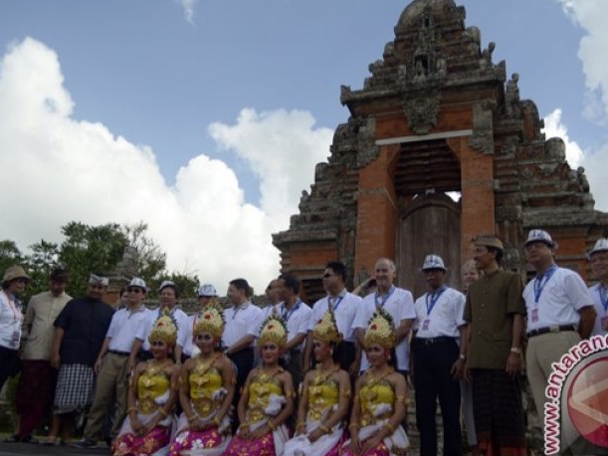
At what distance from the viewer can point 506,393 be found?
4.91 meters

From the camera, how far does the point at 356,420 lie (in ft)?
17.3

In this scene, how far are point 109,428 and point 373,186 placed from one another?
28.8 ft

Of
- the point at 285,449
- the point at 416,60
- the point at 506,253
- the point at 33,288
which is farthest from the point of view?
the point at 33,288

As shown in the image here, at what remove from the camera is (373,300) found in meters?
6.16

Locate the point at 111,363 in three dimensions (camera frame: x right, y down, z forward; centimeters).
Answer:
(-229, 162, 707)

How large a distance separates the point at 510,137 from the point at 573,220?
2407mm

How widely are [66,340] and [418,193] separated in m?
10.3

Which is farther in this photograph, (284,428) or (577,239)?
(577,239)

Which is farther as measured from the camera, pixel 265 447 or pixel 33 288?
pixel 33 288

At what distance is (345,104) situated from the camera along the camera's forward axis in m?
15.2

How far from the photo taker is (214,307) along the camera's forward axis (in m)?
6.58

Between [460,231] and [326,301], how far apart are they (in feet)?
27.4

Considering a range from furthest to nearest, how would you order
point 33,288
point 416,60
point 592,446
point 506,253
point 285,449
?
point 33,288, point 416,60, point 506,253, point 285,449, point 592,446

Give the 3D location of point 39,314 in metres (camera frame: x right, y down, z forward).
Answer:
(-3.21, 1.04, 7.23)

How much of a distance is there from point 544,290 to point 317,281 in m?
10.3

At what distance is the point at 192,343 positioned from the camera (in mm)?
7366

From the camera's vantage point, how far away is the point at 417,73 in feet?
47.9

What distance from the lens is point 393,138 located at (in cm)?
1445

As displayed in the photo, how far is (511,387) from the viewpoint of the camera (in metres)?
4.96

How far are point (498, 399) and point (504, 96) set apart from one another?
35.9 feet

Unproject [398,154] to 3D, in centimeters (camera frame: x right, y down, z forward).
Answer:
(234, -181, 1447)

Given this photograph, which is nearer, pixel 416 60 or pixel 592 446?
pixel 592 446
